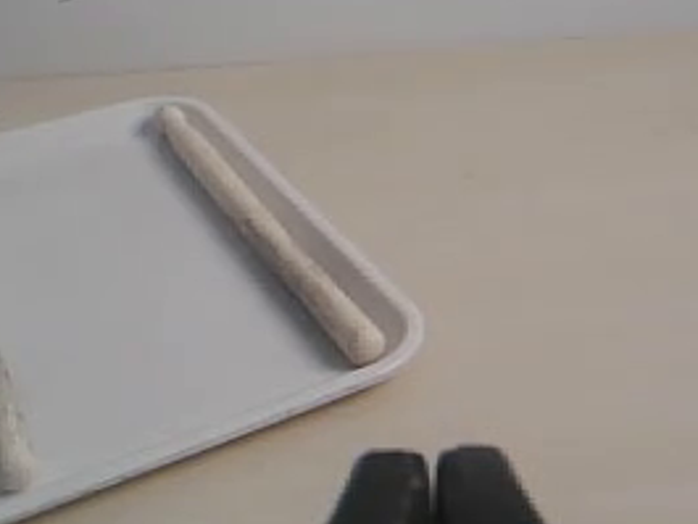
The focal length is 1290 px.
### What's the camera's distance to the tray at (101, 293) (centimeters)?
The depth is 52.1cm.

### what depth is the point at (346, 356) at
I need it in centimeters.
Somewhere near 47.5cm.

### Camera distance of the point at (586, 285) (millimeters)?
It's about 509mm away.

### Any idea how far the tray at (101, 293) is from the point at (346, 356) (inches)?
That's roughly 4.3in.

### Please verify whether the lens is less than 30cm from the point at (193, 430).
no

